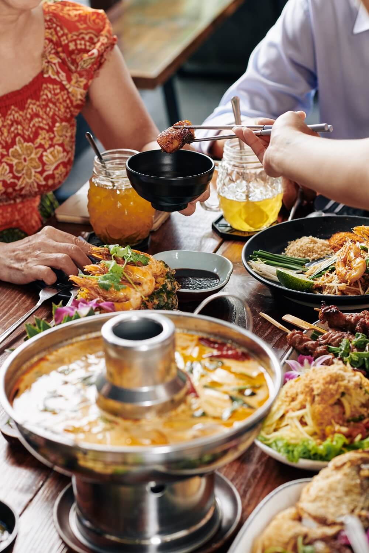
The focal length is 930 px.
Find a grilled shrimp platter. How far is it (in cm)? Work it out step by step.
Position in the image: (127, 280)
Endpoints: (72, 275), (177, 289)
Apparent size = sqrt((177 - 72)**2 + (289 - 275)**2) = 106 px
Actual size ~ 12.7 cm
Depth = focal length * actual size / apparent size = 930 * 12.7 / 106 = 111.4 cm
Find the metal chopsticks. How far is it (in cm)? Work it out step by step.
Position in the image: (253, 127)
Endpoints: (172, 126), (332, 127)
Apparent size = sqrt((332 - 172)**2 + (127 - 126)**2) = 160 px
Actual size ~ 19.5 cm
Depth = focal length * actual size / apparent size = 930 * 19.5 / 160 = 113.3 cm
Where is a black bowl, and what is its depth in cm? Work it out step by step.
Position in the image: (170, 177)
Endpoints: (128, 176), (210, 177)
Apparent size = sqrt((210 - 128)**2 + (177 - 176)**2) = 82 px
Actual size ~ 10.6 cm
Depth = focal length * actual size / apparent size = 930 * 10.6 / 82 = 120.2 cm
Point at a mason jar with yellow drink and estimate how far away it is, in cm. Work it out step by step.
Position in the image: (118, 202)
Endpoints: (104, 151), (129, 244)
Apparent size = sqrt((129 - 104)**2 + (244 - 151)**2) = 96 px
Actual size ~ 13.7 cm
Depth = focal length * actual size / apparent size = 930 * 13.7 / 96 = 132.7 cm
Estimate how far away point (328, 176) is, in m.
1.031
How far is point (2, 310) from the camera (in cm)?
122.8
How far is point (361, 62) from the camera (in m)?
1.711
